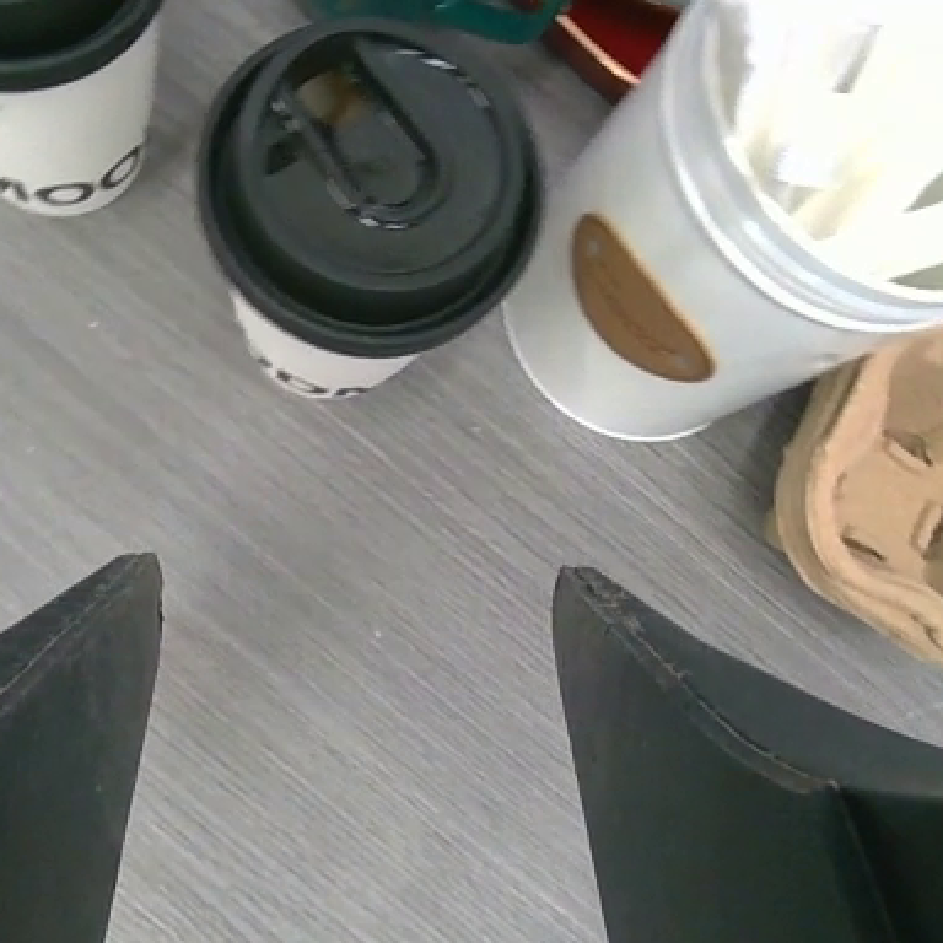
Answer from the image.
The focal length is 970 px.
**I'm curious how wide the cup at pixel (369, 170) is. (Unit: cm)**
8.5 centimetres

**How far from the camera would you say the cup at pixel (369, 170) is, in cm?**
23.2 centimetres

